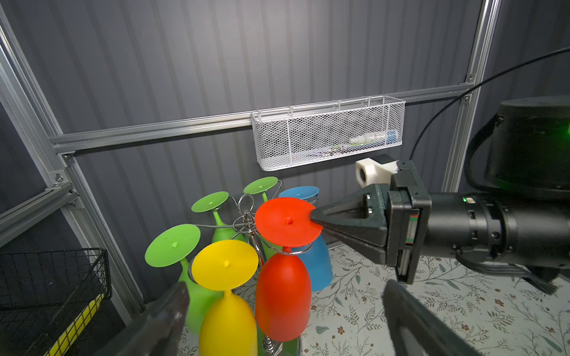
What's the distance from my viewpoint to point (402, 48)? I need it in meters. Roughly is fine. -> 0.59 m
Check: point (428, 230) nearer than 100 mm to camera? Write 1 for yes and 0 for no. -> 0
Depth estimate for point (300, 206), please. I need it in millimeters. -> 240 mm
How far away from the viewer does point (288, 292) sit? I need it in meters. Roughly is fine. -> 0.24 m
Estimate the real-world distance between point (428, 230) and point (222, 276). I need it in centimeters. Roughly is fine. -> 21 cm
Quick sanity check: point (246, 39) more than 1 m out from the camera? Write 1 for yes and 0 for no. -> 0
